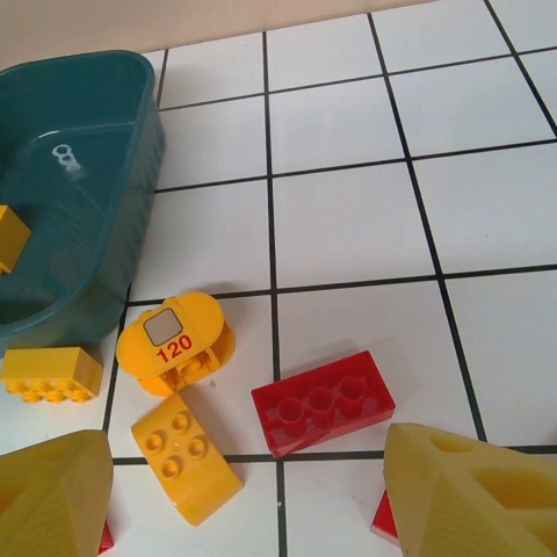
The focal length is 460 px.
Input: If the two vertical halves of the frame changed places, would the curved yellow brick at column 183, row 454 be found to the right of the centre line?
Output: yes
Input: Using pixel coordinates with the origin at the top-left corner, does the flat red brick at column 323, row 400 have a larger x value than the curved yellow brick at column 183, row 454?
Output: yes
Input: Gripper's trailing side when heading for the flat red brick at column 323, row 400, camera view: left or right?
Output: left
